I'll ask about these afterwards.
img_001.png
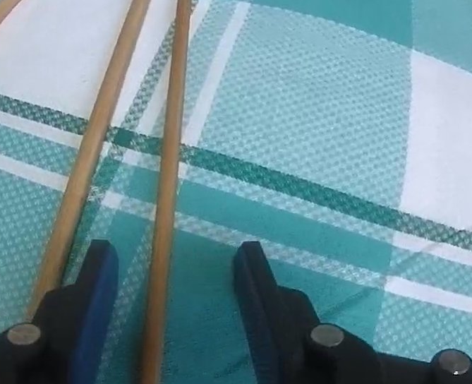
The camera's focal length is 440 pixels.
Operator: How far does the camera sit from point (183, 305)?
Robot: 123 mm
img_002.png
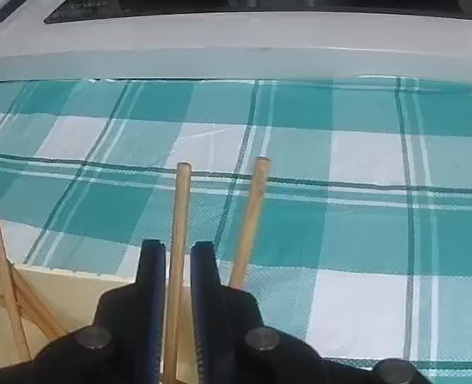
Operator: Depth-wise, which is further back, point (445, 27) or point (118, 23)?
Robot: Point (118, 23)
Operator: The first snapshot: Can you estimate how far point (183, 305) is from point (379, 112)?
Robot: 97 mm
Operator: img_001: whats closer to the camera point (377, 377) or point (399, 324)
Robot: Point (377, 377)
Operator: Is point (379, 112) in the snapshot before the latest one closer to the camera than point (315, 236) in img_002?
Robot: Yes
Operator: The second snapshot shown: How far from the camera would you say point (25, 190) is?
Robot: 441 mm
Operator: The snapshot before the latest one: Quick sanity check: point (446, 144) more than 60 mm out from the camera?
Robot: Yes
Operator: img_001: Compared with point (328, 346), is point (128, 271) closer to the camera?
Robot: No
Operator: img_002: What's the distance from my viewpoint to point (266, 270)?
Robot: 356 mm
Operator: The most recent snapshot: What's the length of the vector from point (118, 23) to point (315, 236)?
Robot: 422 mm
